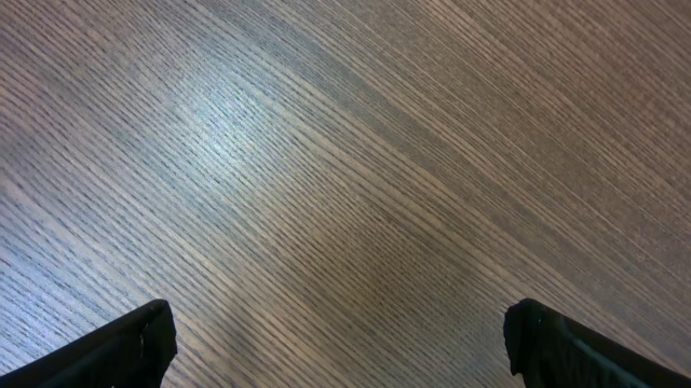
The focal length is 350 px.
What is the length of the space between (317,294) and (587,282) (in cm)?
12.7

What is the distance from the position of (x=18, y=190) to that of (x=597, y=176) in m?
0.255

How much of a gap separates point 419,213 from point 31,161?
0.162 m

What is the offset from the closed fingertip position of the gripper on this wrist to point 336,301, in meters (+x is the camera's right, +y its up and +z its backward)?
(-0.004, -0.012, -0.055)

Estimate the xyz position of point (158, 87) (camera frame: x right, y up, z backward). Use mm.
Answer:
(-80, 46, -148)

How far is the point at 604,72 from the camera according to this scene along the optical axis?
0.172m

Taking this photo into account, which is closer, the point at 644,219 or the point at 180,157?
the point at 180,157

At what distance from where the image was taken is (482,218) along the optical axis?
160 millimetres

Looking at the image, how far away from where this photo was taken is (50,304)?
5.41 inches

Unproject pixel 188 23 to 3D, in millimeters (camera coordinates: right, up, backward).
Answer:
(-69, 75, -151)

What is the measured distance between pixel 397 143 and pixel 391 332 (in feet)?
0.273

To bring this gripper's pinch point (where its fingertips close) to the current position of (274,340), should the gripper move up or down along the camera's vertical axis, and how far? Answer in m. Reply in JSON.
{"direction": "down", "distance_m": 0.027}

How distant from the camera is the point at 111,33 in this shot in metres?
0.147

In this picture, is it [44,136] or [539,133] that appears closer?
[44,136]

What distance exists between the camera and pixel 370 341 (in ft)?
0.496

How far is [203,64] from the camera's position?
15.0cm

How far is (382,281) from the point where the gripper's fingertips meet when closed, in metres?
0.060

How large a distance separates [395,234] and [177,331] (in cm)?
9.9

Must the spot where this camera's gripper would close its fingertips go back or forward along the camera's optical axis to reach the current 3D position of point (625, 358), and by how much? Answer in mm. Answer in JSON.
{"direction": "back", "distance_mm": 32}

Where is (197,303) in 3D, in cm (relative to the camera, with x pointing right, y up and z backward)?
(-6.2, -4.5, -14.4)

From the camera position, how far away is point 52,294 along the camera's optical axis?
13.8 centimetres

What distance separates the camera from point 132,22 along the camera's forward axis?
148 millimetres

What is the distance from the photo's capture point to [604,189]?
6.63 inches

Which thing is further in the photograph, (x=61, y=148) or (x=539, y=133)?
(x=539, y=133)
